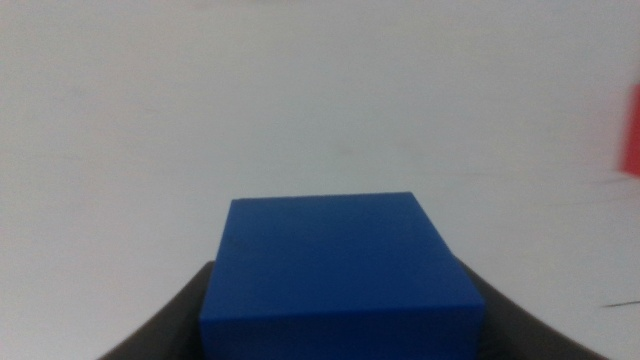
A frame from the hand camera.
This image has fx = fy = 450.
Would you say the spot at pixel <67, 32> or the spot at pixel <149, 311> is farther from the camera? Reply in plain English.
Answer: The spot at pixel <149, 311> is farther.
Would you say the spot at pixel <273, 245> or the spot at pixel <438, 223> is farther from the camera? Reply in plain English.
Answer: The spot at pixel <438, 223> is farther.
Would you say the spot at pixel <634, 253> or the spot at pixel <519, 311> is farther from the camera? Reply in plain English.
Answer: The spot at pixel <634, 253> is farther.
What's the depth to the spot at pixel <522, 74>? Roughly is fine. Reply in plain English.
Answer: I'd say 256 mm.
